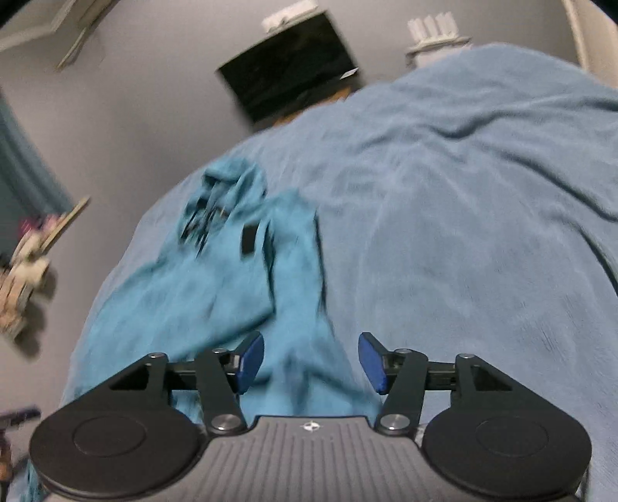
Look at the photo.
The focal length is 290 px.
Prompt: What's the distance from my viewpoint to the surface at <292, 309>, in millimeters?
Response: Approx. 384 mm

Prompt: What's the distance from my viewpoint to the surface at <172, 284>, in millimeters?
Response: Approx. 616 mm

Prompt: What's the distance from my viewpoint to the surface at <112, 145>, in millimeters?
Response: Approx. 1931 mm

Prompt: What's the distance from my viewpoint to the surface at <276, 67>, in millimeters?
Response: Approx. 1536 mm

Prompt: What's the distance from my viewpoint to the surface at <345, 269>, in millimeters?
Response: Approx. 379 mm

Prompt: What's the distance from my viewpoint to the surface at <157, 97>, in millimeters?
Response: Approx. 1830 mm

